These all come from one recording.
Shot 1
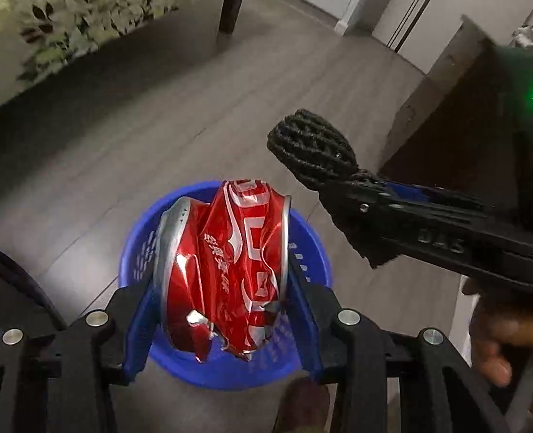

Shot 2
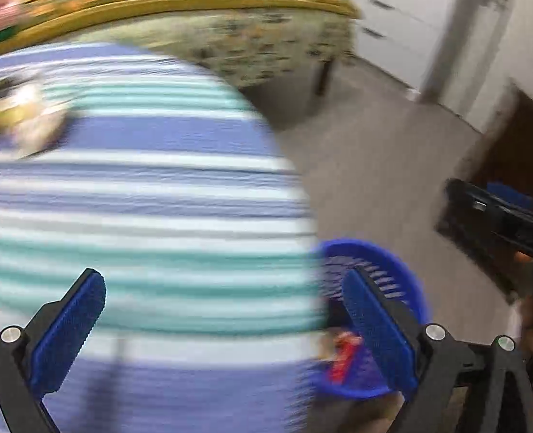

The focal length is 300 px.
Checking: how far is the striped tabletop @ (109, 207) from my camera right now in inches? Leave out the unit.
6.8
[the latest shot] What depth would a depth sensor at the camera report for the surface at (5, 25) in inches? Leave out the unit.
10.6
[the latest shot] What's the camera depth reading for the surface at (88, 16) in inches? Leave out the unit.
15.8
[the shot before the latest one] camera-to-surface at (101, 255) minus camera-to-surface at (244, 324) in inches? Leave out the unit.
16.5
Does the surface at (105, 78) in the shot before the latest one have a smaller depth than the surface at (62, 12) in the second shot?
no
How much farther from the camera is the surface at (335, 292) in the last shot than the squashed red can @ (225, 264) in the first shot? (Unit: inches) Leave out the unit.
19.1
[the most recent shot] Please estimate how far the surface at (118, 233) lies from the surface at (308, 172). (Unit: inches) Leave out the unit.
33.4
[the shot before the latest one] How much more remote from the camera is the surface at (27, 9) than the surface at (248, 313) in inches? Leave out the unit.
7.4
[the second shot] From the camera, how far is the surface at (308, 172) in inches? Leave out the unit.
37.9
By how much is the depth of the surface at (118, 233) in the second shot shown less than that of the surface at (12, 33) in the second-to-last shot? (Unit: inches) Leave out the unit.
4.8
